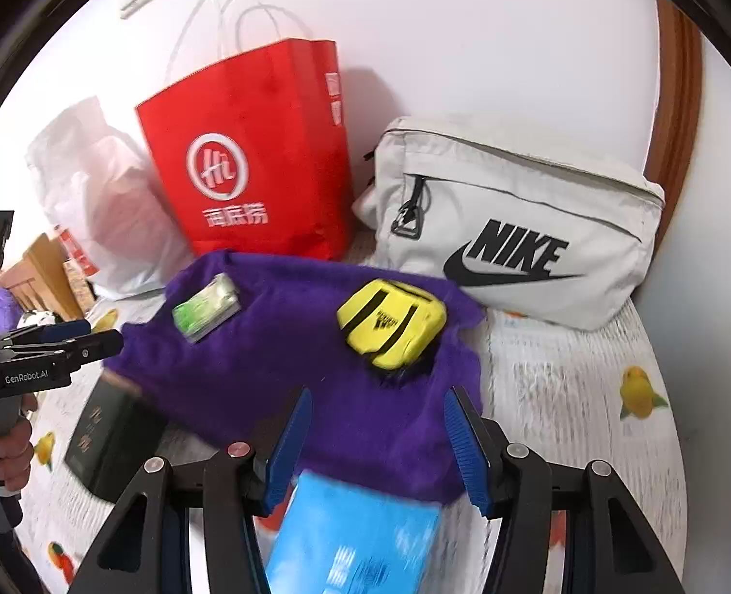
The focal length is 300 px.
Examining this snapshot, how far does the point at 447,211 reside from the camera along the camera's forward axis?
0.870ft

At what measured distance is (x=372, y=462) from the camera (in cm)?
20.0

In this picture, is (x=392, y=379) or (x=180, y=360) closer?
(x=392, y=379)

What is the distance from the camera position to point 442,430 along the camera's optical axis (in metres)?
0.181

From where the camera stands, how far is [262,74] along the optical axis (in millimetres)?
204

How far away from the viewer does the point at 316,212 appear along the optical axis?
1.006ft

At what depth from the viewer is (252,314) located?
326 mm

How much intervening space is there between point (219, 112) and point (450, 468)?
371mm

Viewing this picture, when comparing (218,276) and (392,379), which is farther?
(218,276)

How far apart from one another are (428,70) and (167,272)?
17.87 inches

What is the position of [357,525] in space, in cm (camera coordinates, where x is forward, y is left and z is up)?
(12.7, 0.6, -12.3)

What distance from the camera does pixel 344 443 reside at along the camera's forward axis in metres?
0.215

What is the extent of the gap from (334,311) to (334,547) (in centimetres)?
22.9

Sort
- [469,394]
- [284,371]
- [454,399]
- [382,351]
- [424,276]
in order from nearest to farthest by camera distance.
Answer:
1. [454,399]
2. [469,394]
3. [382,351]
4. [284,371]
5. [424,276]

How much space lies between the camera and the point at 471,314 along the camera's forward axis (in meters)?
0.258

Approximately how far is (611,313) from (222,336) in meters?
0.436

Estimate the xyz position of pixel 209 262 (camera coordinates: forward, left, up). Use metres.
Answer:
(0.363, 0.210, 0.049)

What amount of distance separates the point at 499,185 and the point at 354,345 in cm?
19.9

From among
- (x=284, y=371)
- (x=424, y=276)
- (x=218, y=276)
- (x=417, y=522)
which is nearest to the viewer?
(x=417, y=522)

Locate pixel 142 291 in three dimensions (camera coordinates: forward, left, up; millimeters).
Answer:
(367, 345, 15)

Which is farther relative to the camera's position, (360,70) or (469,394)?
(360,70)

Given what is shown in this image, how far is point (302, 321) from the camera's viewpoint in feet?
1.021

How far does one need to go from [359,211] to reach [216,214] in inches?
6.99
